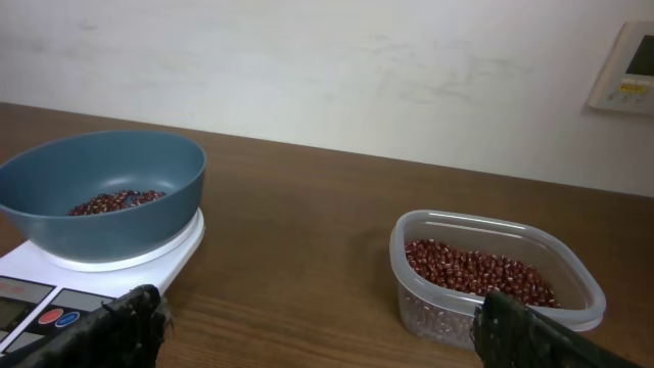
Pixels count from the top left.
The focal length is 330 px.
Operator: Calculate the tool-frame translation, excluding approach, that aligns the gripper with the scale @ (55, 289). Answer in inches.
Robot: The gripper should go 8.9 in to the left and 4.9 in down.
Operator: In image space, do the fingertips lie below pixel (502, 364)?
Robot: No.
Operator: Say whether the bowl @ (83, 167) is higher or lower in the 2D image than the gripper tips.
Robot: The bowl @ (83, 167) is higher in the 2D image.
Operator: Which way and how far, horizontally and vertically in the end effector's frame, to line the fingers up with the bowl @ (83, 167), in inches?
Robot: To line the gripper up with the bowl @ (83, 167) in its own frame, it should move 10.2 in to the left and 2.3 in down.
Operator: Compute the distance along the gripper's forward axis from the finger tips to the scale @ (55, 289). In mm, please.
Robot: Still 140 mm.
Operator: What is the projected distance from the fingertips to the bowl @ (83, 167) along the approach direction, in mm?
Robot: About 253 mm.
